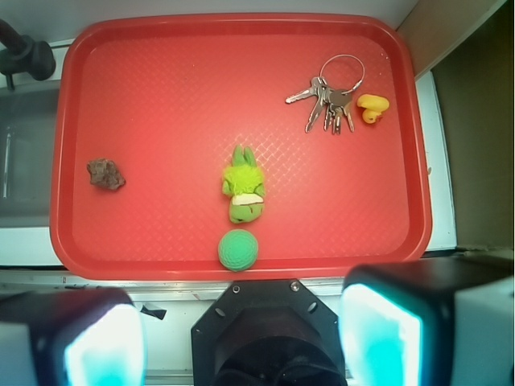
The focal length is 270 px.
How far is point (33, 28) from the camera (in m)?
0.293
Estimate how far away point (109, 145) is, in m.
0.294
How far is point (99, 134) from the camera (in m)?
0.295
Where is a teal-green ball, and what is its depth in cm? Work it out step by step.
Pixel: (238, 248)
Edges: (238, 229), (238, 271)
Size in the image = 271 - 229 = 42 px
Physical size: about 4.0 cm
Distance from the camera = focal length * physical size / size in the image = 270 * 4.0 / 42 = 25.7 cm
